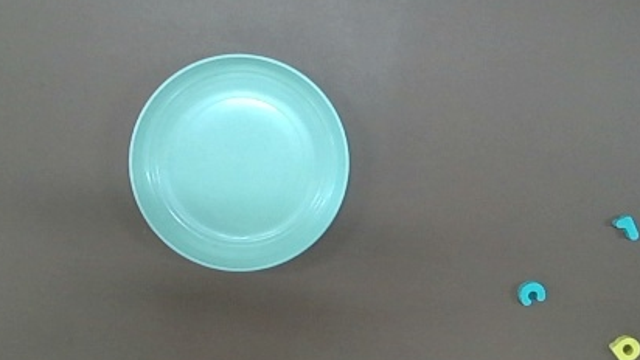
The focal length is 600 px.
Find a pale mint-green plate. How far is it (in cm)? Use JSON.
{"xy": [240, 148], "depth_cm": 56.1}
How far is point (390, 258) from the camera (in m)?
0.582
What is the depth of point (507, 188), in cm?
57.7
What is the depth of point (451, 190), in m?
0.576
